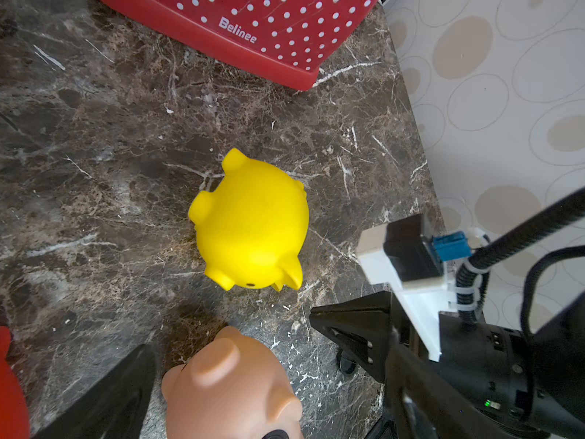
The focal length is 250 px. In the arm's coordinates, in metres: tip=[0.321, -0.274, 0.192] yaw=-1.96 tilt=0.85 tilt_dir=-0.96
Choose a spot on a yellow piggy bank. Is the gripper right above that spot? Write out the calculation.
Yellow piggy bank: pixel (250, 218)
Going straight down, the gripper lands at: (174, 308)
Error right in the image ≈ 0.038 m
Error up in the image ≈ 0.075 m
Image right, in the arm's axes = (cos(yaw), sin(yaw)) = (cos(-1.96), sin(-1.96)) = (-0.379, -0.925)
Image up, in the arm's axes = (-sin(yaw), cos(yaw)) = (0.925, -0.379)
Move = error right × image right + error up × image up = 0.038 × (-0.379, -0.925) + 0.075 × (0.925, -0.379) = (0.055, -0.064) m
Target = tip + move = (0.321, -0.274) + (0.055, -0.064) = (0.376, -0.338) m
Length of the move = √(0.055² + (-0.064)²) = 0.084 m
Lined up (within 0.02 m)? 0.084 ≥ 0.02, so no
